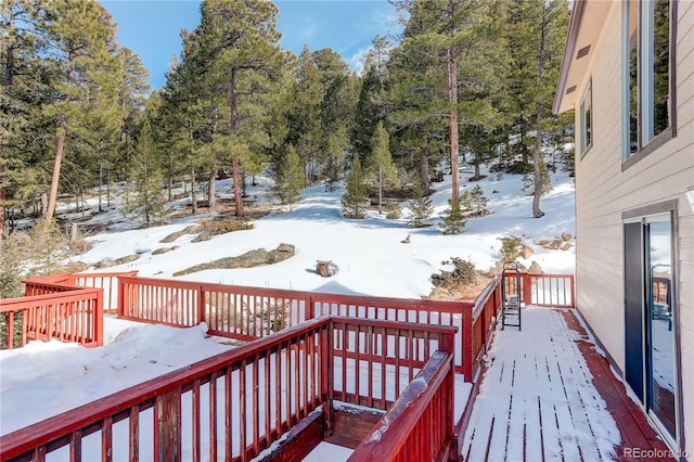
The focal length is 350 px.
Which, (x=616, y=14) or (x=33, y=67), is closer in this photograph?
(x=616, y=14)

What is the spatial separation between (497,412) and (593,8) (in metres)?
5.51

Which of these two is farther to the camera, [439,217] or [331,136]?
[331,136]

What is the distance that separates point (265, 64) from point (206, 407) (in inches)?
695

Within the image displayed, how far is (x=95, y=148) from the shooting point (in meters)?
19.7

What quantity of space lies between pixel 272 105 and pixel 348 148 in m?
12.3

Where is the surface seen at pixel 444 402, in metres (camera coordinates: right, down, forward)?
(0.71, 1.26, 2.58)

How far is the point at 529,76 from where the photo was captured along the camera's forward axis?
15.5 m

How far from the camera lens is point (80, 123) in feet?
51.8

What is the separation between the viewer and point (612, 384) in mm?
3932

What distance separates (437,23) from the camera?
1630 centimetres

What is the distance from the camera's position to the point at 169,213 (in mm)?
21781

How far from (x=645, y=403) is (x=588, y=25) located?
5.29m

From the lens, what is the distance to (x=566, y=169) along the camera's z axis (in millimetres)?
22328

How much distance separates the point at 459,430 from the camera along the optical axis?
282 cm

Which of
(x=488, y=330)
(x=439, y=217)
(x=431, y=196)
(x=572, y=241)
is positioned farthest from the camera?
(x=431, y=196)

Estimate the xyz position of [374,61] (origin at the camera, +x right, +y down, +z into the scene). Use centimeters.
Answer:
(287, -1763, 3662)

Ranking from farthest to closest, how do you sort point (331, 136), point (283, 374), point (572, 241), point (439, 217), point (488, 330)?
1. point (331, 136)
2. point (439, 217)
3. point (572, 241)
4. point (488, 330)
5. point (283, 374)

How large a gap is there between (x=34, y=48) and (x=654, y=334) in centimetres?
2135

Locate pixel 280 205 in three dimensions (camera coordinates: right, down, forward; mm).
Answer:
(-4339, -1658, 22938)

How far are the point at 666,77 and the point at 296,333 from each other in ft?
11.9

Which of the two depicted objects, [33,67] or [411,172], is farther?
[411,172]

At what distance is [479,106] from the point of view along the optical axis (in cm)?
1548
